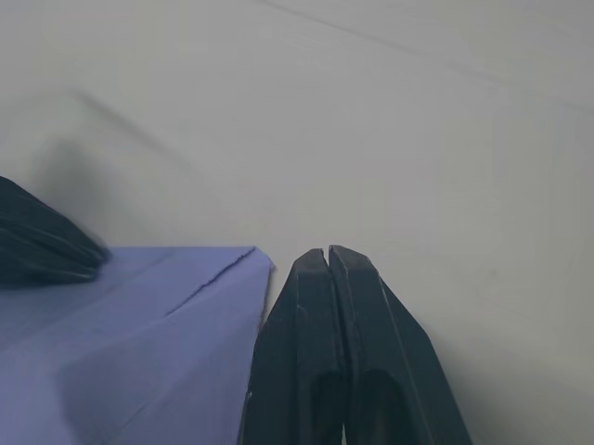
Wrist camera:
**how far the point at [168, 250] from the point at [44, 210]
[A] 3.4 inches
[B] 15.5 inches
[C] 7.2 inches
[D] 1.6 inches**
D

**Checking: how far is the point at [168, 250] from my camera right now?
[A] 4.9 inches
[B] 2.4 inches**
A

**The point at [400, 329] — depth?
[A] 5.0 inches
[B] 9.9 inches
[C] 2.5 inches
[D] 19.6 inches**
C

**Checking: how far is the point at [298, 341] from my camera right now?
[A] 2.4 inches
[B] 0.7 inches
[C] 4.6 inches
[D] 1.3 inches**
A

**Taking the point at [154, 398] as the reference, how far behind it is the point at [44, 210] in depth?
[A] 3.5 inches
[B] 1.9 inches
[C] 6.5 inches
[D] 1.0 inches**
D

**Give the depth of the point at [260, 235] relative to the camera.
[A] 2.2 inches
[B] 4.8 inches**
B

